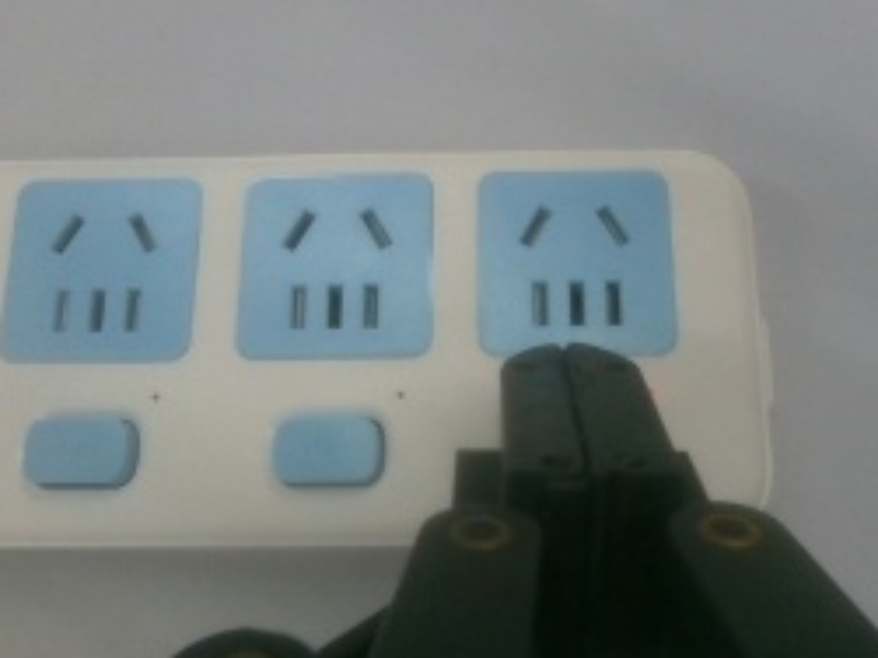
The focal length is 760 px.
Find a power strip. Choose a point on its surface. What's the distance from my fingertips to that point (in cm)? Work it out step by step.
Where the fingertips would meet: pixel (555, 401), depth ≈ 11.2 cm
Power strip: pixel (166, 351), depth ≈ 12.9 cm
Ahead = object depth - fingertip depth = 12.9 - 11.2 = 1.7 cm
Right of the fingertips ≈ -6.5 cm
Down from the fingertips ≈ -0.7 cm
Straight-line distance = √(ahead² + right² + down²) = √(1.7² + (-6.5)² + (-0.7)²) = 6.8 cm
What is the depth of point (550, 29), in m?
0.175
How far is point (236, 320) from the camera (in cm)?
13.0
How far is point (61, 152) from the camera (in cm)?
17.0
